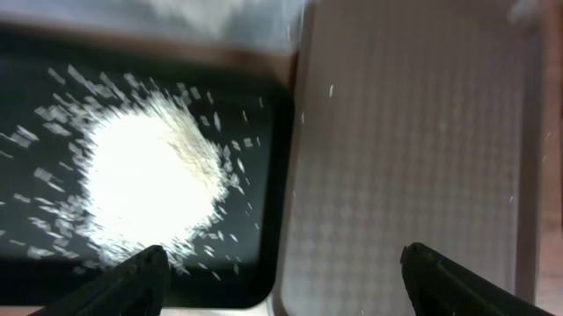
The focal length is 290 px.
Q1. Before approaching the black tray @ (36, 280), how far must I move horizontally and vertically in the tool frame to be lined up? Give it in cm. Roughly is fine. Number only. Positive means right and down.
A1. (-19, 11)

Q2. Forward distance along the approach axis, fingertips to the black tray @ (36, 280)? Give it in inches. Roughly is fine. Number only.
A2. 3

